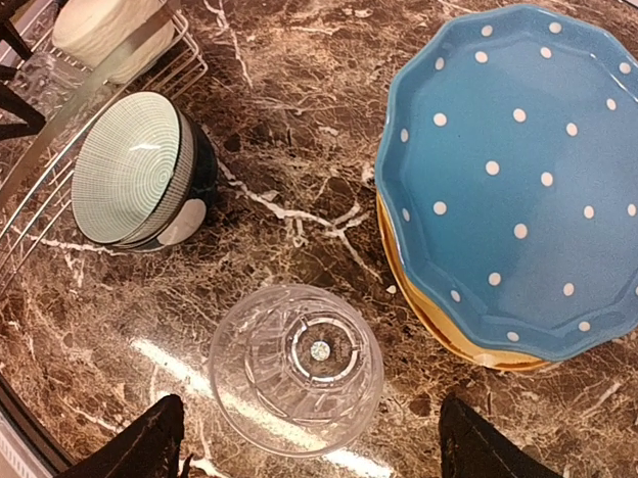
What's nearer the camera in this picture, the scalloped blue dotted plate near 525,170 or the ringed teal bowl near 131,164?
the scalloped blue dotted plate
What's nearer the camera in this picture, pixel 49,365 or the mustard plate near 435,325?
the mustard plate near 435,325
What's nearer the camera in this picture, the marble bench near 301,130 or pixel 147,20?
pixel 147,20
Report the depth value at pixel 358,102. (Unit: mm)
263 millimeters
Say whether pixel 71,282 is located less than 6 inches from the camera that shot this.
no
